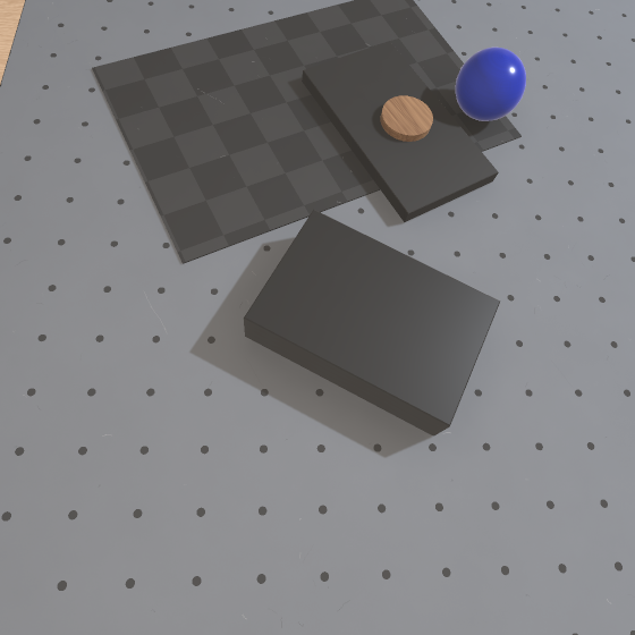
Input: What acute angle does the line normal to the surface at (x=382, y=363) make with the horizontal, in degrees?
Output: 90
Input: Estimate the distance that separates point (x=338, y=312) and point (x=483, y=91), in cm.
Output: 22.9
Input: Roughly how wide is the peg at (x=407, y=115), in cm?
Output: 4.3
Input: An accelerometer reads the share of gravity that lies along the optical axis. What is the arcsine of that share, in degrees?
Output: 66
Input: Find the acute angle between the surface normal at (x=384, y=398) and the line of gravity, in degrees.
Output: 89
